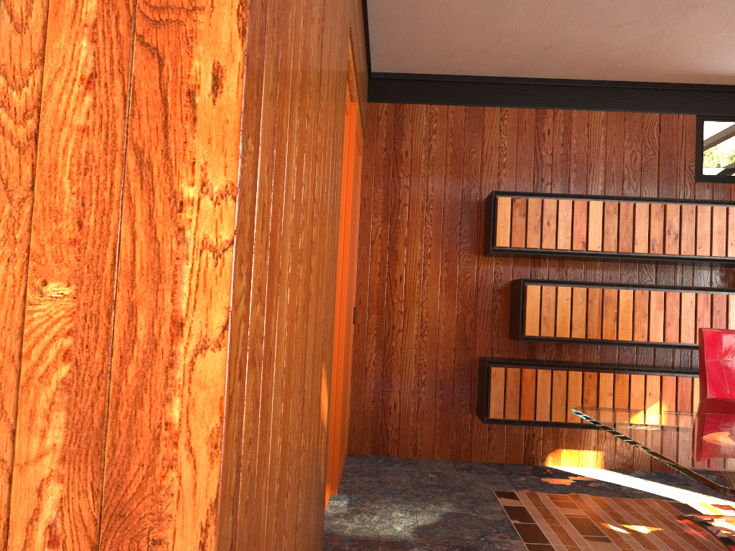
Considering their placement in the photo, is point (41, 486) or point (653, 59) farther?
point (653, 59)

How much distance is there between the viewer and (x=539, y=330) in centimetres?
393

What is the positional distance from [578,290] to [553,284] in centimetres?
15

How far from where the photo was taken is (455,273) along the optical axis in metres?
4.26

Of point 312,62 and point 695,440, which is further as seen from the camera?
point 695,440

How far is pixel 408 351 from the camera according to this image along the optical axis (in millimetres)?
4238

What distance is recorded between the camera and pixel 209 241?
0.83 m

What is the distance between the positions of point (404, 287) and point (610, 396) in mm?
1448

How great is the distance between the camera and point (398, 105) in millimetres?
4332

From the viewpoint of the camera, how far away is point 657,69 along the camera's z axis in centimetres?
404

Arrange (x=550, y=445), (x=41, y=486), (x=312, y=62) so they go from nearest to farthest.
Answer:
(x=41, y=486), (x=312, y=62), (x=550, y=445)

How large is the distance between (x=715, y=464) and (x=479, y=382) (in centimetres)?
265

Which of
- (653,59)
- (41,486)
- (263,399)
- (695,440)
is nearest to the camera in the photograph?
(41,486)

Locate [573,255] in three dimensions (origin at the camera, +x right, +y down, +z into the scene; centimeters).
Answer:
(127, -13, 395)

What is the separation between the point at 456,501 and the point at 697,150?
2.83 m

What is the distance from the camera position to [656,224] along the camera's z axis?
392 cm

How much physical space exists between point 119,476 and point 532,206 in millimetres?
3473

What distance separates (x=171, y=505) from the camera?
81 cm

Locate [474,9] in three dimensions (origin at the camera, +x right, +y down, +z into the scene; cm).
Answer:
(56, -141, 337)

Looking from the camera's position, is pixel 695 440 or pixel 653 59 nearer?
pixel 695 440

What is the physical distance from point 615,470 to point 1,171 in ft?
13.6

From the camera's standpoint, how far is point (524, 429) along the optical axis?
4.19 m

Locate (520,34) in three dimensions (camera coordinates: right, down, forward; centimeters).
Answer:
(87, -138, 364)
